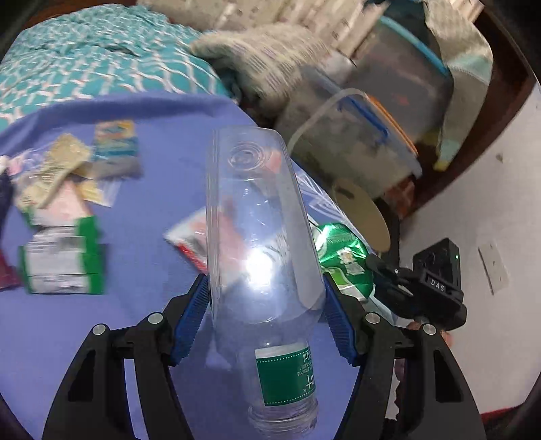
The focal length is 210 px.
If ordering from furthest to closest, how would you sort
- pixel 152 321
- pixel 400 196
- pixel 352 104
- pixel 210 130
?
pixel 400 196, pixel 352 104, pixel 210 130, pixel 152 321

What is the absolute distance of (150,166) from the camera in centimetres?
25.2

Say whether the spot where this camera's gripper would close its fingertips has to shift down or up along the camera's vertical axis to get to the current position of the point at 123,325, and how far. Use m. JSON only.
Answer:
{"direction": "down", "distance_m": 0.051}

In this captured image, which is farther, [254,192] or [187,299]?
[254,192]

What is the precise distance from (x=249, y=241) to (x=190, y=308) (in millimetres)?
43

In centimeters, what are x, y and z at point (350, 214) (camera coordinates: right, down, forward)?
(26.0, -3.7, 59.5)

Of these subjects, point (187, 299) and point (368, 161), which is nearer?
point (187, 299)

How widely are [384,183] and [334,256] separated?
1.565 ft

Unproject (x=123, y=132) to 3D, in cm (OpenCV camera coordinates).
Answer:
(-19.6, -13.1, 21.7)

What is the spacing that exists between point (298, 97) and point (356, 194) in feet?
1.119

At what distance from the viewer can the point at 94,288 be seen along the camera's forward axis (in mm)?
134

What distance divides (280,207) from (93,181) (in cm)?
24.7

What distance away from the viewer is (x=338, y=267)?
0.218 meters

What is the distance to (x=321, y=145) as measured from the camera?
581 mm

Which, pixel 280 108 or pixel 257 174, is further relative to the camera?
pixel 280 108

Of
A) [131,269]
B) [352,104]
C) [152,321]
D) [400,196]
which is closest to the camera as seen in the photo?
[152,321]

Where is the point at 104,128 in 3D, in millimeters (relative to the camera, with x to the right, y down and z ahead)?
(-229, -141, 203)

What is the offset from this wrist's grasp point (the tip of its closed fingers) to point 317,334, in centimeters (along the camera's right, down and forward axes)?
(6.4, 9.6, 9.2)

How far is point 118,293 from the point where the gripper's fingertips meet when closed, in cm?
13.7

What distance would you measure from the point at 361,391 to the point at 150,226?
0.753 feet

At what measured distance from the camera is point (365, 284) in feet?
0.696

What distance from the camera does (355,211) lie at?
1.913 ft

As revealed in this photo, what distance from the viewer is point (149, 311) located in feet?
0.507

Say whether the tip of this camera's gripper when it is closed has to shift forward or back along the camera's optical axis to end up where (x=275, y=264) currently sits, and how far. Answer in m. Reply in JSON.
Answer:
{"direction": "back", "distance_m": 0.029}

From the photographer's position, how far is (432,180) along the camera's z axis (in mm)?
1010

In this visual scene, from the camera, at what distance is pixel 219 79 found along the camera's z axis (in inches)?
21.58

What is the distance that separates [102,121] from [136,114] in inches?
2.71
